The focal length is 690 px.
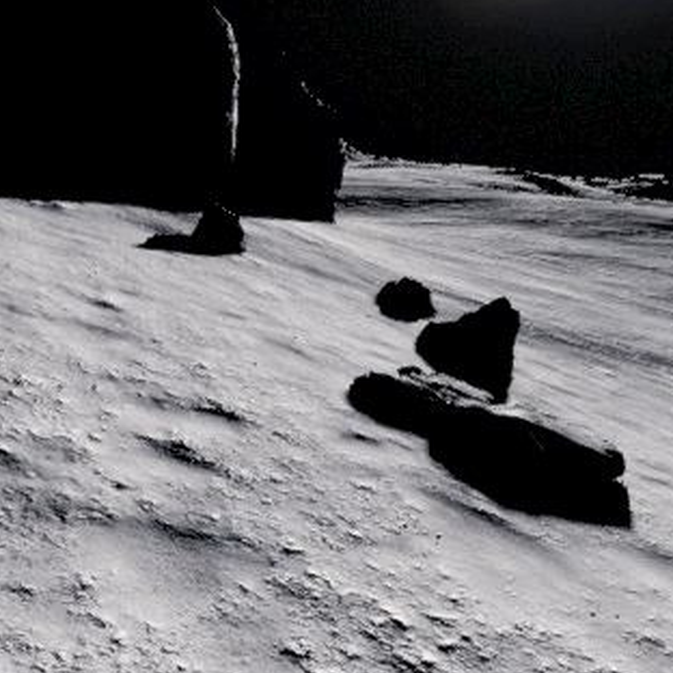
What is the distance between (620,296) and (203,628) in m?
32.7

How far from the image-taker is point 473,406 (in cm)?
739

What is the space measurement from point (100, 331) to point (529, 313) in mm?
18244

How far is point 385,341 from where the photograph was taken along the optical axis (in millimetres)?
11784

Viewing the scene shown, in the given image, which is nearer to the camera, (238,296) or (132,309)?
(132,309)

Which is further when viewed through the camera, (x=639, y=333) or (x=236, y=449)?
(x=639, y=333)

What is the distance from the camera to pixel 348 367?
9.10 meters

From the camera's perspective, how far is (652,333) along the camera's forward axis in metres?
25.1

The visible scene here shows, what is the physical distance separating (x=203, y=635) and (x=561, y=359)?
14916 mm

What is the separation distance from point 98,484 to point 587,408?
30.5 feet

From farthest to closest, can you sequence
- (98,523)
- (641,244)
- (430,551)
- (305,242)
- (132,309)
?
1. (641,244)
2. (305,242)
3. (132,309)
4. (430,551)
5. (98,523)

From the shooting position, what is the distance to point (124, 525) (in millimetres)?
3867

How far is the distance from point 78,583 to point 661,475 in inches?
305

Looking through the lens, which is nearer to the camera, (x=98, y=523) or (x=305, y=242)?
(x=98, y=523)

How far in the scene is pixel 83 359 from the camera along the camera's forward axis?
6.39 meters

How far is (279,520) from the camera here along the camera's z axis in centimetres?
447

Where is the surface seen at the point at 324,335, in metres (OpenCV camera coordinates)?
(-0.20, 0.00, 10.67)

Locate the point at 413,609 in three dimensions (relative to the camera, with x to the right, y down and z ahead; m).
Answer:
(0.43, 1.57, 3.92)

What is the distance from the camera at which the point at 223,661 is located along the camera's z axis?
304cm

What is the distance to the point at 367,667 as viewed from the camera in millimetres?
3302

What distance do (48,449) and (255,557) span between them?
1.62m

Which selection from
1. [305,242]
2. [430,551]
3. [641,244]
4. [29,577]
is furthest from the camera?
[641,244]

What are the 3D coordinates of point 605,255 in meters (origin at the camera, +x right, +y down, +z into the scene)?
(17.93, -5.32, 47.43)
